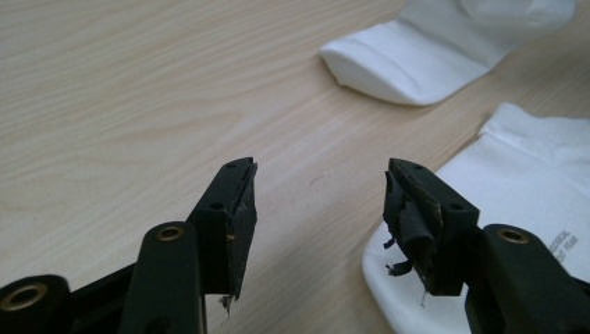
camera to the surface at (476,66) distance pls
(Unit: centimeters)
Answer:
About 22.2 cm.
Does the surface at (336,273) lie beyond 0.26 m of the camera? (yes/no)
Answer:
No.
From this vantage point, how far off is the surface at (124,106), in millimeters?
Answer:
About 169 mm.
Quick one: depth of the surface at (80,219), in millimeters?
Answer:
About 132 mm.
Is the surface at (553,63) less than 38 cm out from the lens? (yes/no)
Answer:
Yes.
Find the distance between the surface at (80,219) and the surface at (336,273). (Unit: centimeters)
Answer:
About 11.5 cm.
